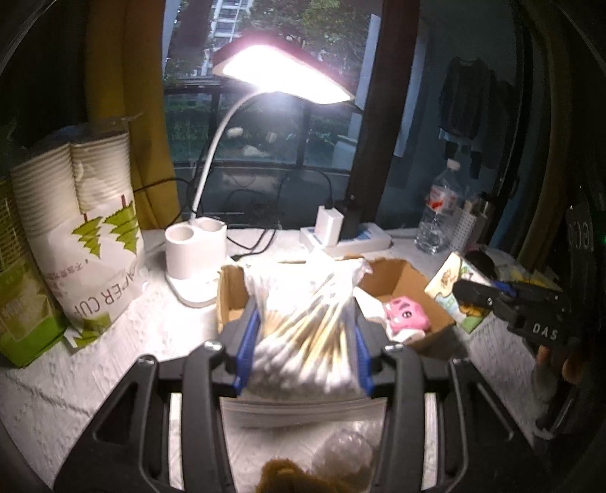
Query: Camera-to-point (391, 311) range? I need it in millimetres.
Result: In camera coordinates, point (391, 311) has a depth of 283 millimeters.
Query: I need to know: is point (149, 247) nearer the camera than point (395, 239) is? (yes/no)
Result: yes
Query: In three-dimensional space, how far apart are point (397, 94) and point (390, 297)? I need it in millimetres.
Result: A string stretched from point (397, 94) to point (390, 297) would measure 448 millimeters.
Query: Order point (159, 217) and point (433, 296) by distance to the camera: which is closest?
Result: Between point (159, 217) and point (433, 296), the one that comes first in depth is point (433, 296).
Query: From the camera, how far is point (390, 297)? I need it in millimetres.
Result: Looking through the camera, point (390, 297) is about 345 millimeters away.
